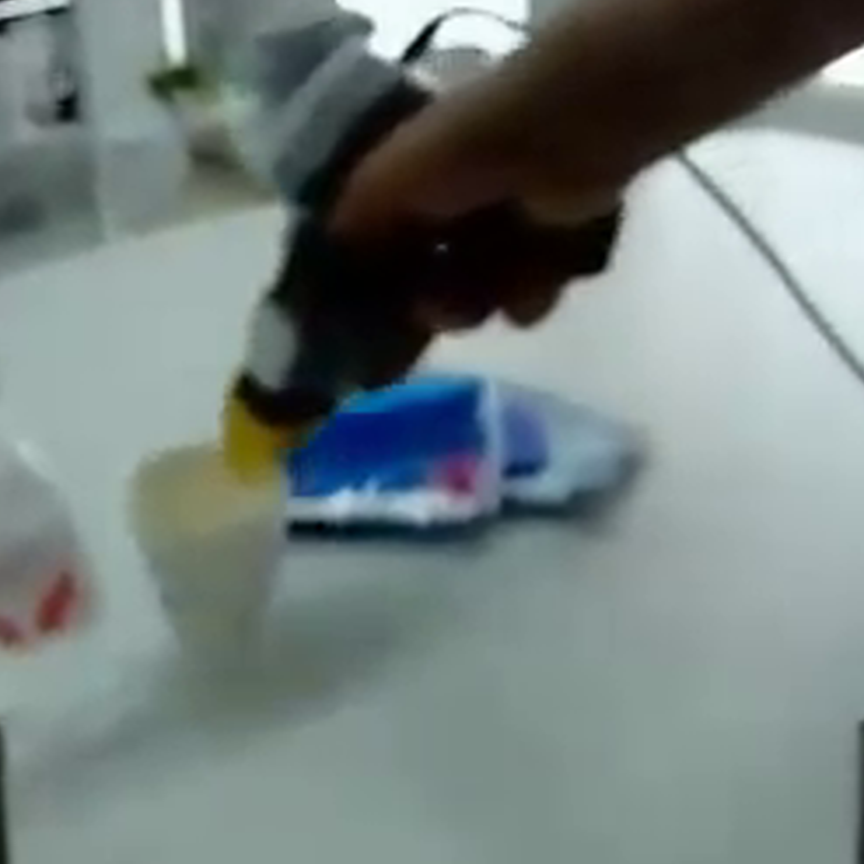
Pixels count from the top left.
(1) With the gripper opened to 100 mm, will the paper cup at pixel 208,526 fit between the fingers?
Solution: Yes.
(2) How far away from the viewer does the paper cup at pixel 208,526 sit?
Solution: 297 mm.
